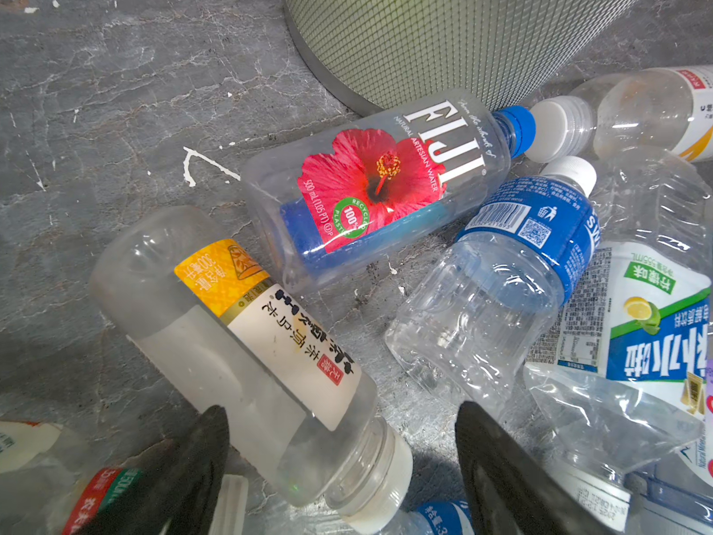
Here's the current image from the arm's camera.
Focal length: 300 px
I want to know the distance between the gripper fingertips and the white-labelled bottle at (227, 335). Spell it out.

five centimetres

